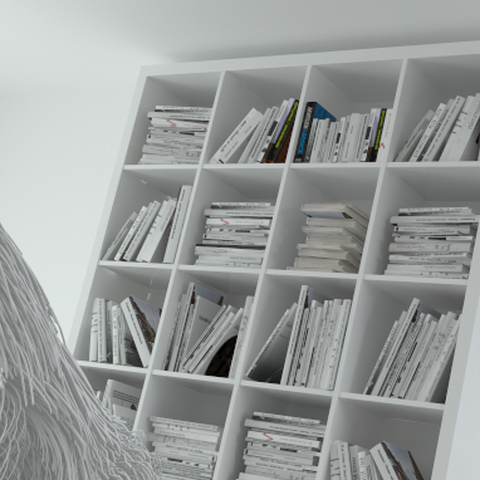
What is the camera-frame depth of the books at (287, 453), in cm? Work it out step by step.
Edge pixels: (245, 448), (319, 459)
True span parallel to the image plane ≈ 23.8 cm
Span in pixels = √((319 − 245)² + (459 − 448)²) = 75 px
Focal length ≈ 1110 px
Distance = focal length × true span ÷ span in pixels = 1110 × 23.8 ÷ 75 = 352.2 cm
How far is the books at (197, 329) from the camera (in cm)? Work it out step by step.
Edge pixels: (198, 290), (182, 363)
True span parallel to the image plane ≈ 26.3 cm
Span in pixels = √((198 − 182)² + (363 − 290)²) = 75 px
Distance = focal length × true span ÷ span in pixels = 1110 × 26.3 ÷ 75 = 389.2 cm
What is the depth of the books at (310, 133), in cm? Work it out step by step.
Edge pixels: (325, 108), (293, 161)
True span parallel to the image plane ≈ 21.3 cm
Span in pixels = √((325 − 293)² + (161 − 108)²) = 62 px
Distance = focal length × true span ÷ span in pixels = 1110 × 21.3 ÷ 62 = 381.3 cm
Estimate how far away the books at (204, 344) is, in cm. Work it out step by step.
Edge pixels: (230, 307), (185, 372)
True span parallel to the image plane ≈ 27.4 cm
Span in pixels = √((230 − 185)² + (372 − 307)²) = 79 px
Distance = focal length × true span ÷ span in pixels = 1110 × 27.4 ÷ 79 = 385.0 cm
